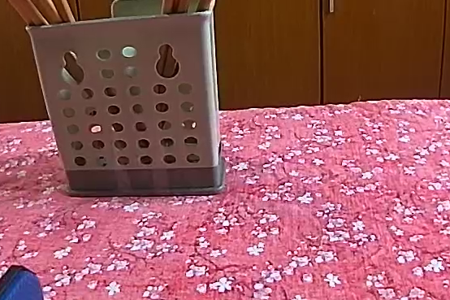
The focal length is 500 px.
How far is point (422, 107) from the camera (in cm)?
49.9
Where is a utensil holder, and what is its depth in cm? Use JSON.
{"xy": [128, 88], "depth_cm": 33.6}
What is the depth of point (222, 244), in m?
0.32
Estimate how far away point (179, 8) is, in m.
0.31
